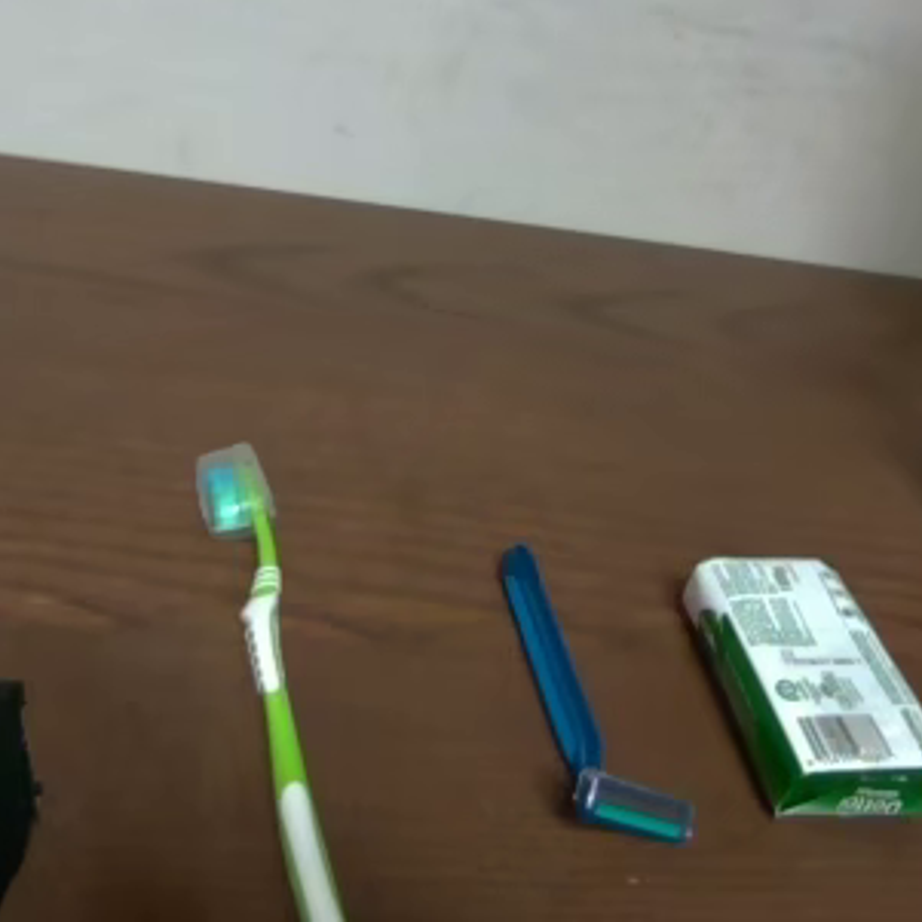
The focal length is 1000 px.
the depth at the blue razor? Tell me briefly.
Its depth is about 274 mm.

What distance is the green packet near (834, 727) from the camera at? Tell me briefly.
Close to 292 mm.

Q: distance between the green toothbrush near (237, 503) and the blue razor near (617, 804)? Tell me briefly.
Close to 159 mm.

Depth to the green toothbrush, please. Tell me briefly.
The depth is 345 mm.

